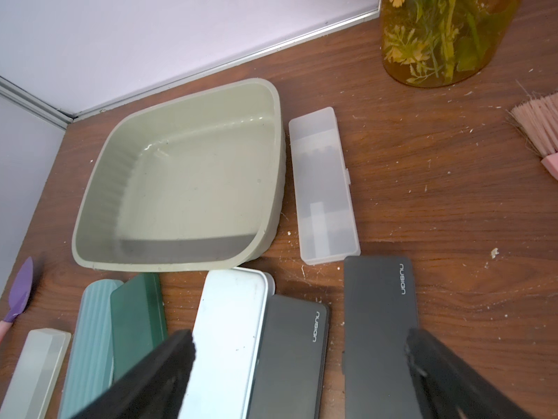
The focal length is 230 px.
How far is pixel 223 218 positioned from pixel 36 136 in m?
0.646

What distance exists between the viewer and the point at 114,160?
454mm

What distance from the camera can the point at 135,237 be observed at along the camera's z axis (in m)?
0.422

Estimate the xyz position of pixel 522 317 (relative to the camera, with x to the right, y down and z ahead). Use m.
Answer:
(0.221, 0.092, 0.204)

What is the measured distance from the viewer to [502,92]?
0.272 m

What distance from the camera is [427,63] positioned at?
285 mm

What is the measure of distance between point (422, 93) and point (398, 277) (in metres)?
0.236

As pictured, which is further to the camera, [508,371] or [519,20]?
[519,20]

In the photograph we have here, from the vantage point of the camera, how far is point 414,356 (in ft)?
0.282

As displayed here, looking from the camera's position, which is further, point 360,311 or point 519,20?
point 519,20

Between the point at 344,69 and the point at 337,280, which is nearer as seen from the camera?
the point at 337,280

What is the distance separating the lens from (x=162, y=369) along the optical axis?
78 mm

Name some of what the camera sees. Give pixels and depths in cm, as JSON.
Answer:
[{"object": "pale lidded case", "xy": [231, 334], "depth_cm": 27.1}, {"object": "black case", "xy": [292, 359], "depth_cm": 24.2}]

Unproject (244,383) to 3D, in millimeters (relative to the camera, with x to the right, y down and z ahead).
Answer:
(-35, 172, 248)

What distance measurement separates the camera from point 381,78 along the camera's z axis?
34.3 cm

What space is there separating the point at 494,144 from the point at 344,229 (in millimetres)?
192

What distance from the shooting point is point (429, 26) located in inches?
9.92

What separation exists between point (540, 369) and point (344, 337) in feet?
0.536
